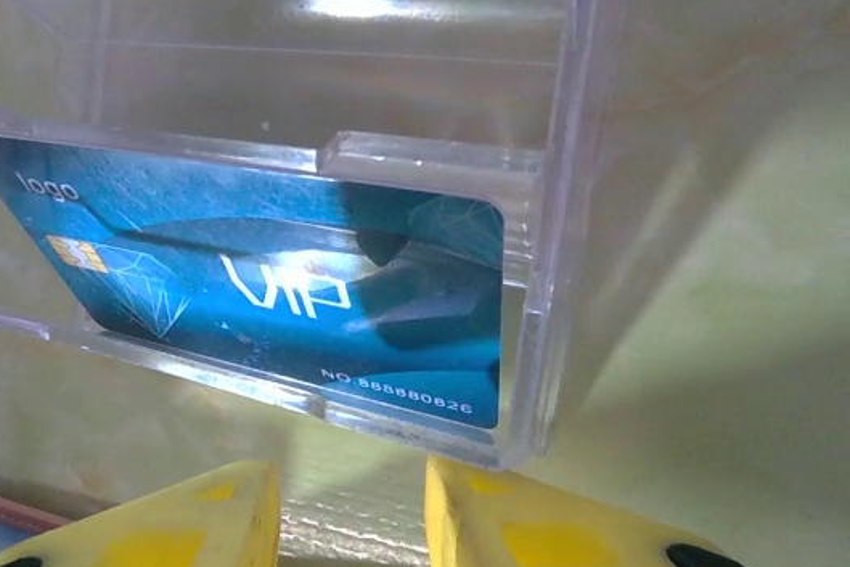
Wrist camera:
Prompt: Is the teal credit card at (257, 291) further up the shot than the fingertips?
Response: yes

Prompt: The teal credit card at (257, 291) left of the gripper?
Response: yes

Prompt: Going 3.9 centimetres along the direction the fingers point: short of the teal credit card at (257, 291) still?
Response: no

